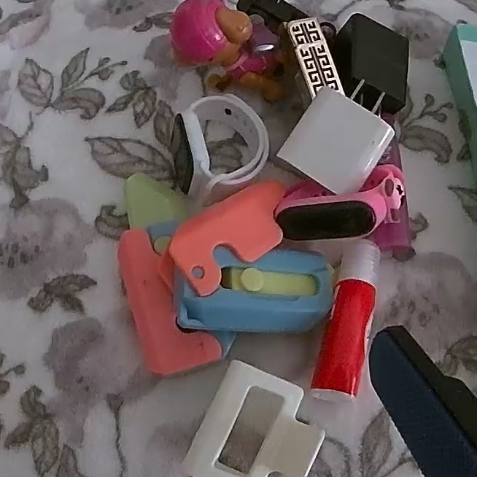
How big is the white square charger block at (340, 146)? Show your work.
Real size ~ 4.0 cm
Edge pixels: (299, 120), (374, 168)
Size in pixels = sqrt((374 - 299)**2 + (168 - 120)**2) = 89 px
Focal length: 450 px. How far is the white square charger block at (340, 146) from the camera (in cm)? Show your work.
Depth = focal length * real size / size in pixels = 450 * 4.0 / 89 = 20.2 cm
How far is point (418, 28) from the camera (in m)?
0.267
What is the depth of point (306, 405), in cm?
17.7
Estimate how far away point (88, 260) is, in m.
0.220
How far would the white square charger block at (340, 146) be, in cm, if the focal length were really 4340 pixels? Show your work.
Depth = focal length * real size / size in pixels = 4340 * 4.0 / 89 = 195.1 cm
